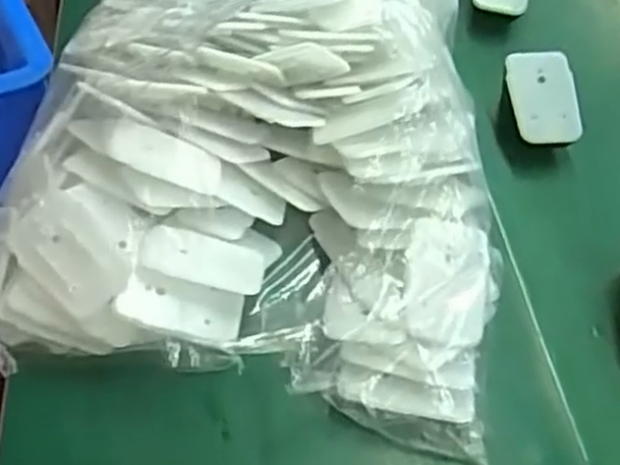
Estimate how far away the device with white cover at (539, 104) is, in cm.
50.1
